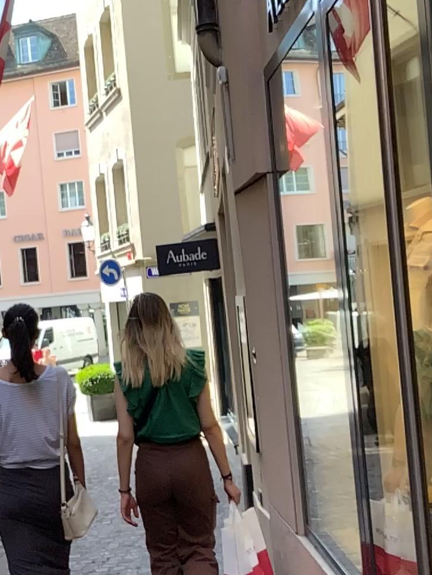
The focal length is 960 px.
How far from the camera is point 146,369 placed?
4.05m

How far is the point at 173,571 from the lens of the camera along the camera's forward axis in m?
4.18

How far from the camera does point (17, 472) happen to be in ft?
12.8

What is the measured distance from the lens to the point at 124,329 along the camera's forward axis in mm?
4136

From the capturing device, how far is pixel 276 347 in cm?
463

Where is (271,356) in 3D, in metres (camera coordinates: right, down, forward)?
(0.27, 0.33, 4.65)

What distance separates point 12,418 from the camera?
3900 mm

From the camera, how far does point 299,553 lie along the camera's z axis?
4519 millimetres

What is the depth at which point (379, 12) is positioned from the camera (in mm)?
2400

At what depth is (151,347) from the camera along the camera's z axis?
13.3 ft
